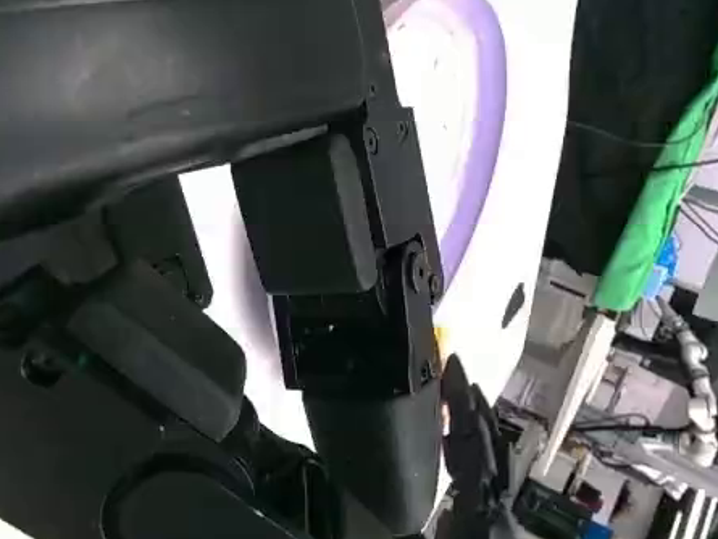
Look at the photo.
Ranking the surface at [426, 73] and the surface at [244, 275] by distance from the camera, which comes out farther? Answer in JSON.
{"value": "surface at [426, 73]"}
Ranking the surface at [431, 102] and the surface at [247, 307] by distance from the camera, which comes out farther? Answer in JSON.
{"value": "surface at [431, 102]"}
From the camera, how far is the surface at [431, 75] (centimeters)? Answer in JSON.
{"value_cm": 32.2}
